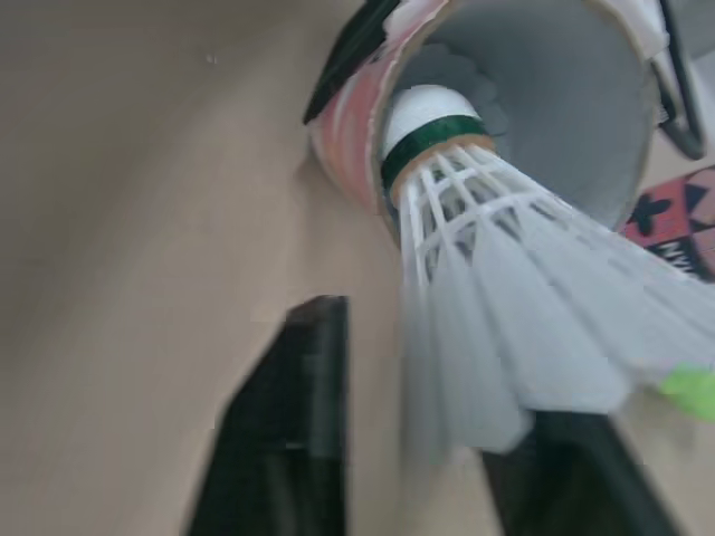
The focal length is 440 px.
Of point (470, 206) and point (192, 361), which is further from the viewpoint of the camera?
point (192, 361)

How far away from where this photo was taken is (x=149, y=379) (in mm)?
150

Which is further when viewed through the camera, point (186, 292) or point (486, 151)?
point (186, 292)

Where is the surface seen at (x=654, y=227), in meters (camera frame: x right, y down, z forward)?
(0.163, -0.022, 0.240)

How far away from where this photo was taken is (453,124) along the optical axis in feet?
0.333

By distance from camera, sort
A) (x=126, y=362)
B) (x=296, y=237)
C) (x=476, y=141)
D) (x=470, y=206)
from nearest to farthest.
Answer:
(x=470, y=206)
(x=476, y=141)
(x=126, y=362)
(x=296, y=237)

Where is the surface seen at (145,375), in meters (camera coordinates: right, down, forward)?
(-0.073, 0.037, 0.149)

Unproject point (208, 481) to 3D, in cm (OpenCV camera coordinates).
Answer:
(-2.0, 2.8, 5.7)

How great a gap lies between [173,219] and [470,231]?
0.131m

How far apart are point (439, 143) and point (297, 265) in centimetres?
10.7

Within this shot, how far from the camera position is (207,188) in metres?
0.179

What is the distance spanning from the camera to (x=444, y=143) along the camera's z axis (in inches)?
3.88

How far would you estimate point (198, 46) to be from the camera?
0.632 ft

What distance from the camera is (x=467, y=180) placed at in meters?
0.084

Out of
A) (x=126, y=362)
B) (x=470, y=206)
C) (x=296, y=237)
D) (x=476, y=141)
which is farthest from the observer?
(x=296, y=237)

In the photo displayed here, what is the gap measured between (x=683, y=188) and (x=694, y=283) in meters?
0.216

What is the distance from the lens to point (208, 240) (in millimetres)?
173

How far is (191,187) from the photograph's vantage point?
0.175 m

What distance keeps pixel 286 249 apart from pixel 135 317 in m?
0.065

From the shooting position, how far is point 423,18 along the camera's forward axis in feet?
0.303

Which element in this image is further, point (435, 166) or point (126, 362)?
point (126, 362)

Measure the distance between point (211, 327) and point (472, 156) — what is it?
0.117 metres

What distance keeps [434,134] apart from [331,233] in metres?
0.109
